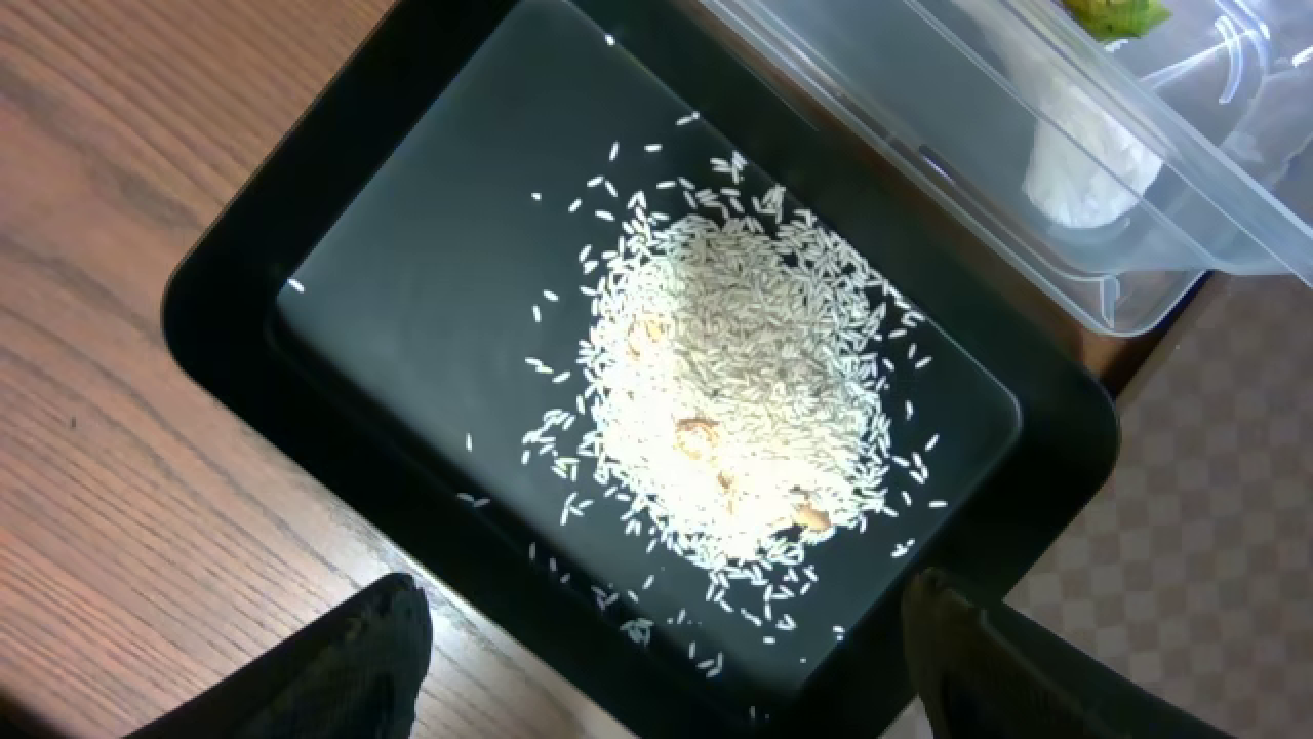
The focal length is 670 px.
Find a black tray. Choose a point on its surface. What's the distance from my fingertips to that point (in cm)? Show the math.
Where the fingertips would meet: pixel (654, 606), depth ≈ 9.5 cm
Black tray: pixel (366, 362), depth ≈ 24.5 cm
Forward = object depth - fingertip depth = 24.5 - 9.5 = 15.0 cm
Right of the fingertips ≈ -10.8 cm
Down from the fingertips ≈ -3.7 cm
Distance = √(forward² + right² + down²) = √(15.0² + (-10.8)² + (-3.7)²) = 18.9 cm
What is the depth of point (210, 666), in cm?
25.2
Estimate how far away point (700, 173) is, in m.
0.24
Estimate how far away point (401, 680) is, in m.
0.09
